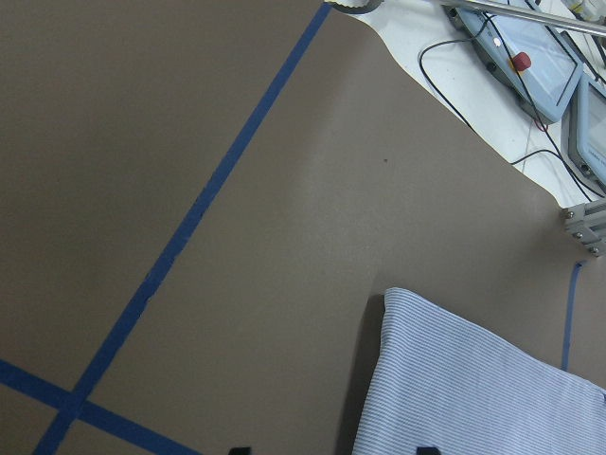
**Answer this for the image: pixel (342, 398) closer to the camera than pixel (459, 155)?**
Yes

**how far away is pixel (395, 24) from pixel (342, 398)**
Roughly 0.552 m

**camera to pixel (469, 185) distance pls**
Roughly 0.463 m

